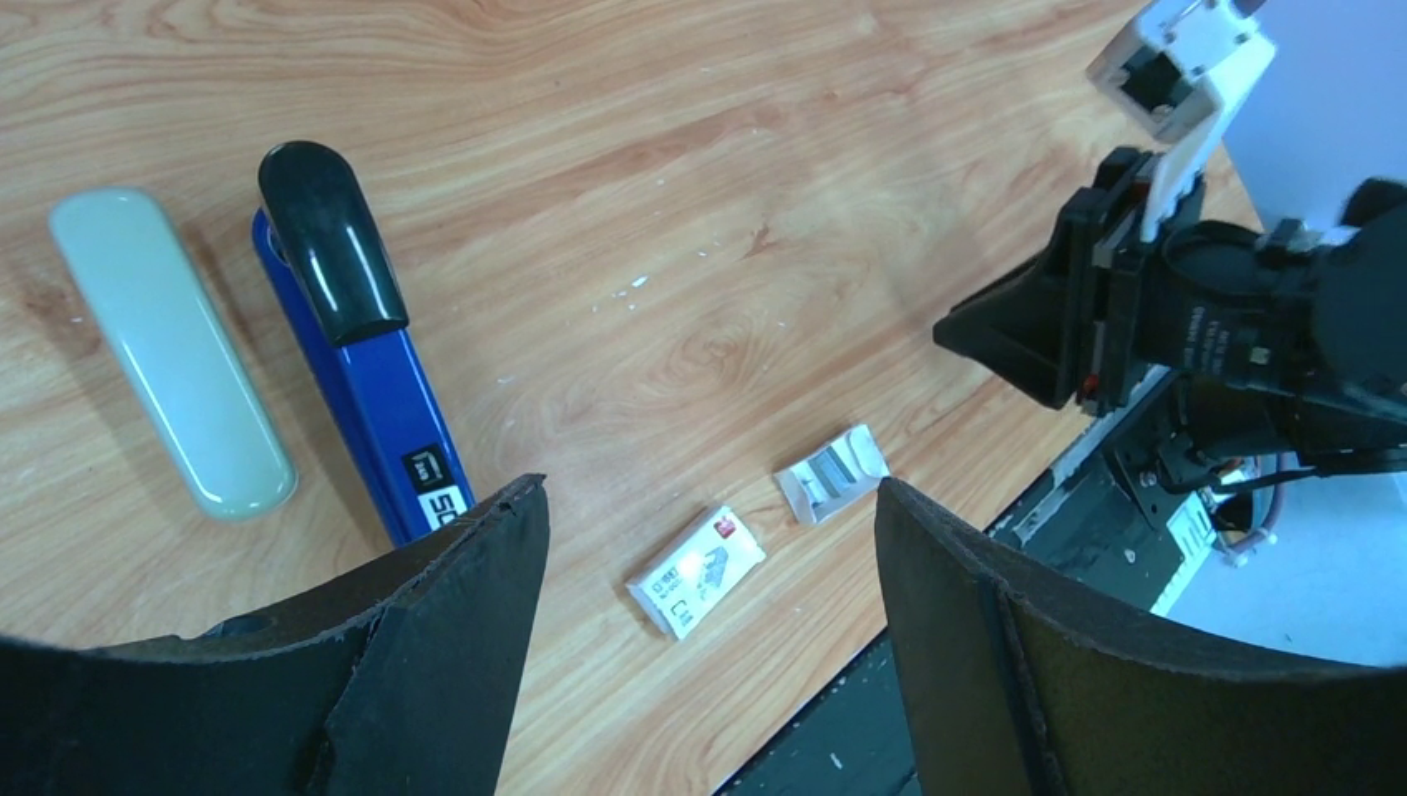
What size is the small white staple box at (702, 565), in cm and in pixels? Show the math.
Actual size: about 5.7 cm
Edge pixels: (649, 616), (746, 526)
Apparent size = sqrt((746 - 649)^2 + (616 - 526)^2) = 132 px
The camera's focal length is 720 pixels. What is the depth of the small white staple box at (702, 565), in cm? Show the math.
Distance = focal length * actual size / apparent size = 720 * 5.7 / 132 = 31.1 cm
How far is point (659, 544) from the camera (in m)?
0.318
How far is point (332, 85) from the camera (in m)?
0.287
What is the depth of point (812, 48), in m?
0.415
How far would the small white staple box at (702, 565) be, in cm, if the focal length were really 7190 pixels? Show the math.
Distance = focal length * actual size / apparent size = 7190 * 5.7 / 132 = 310.5 cm
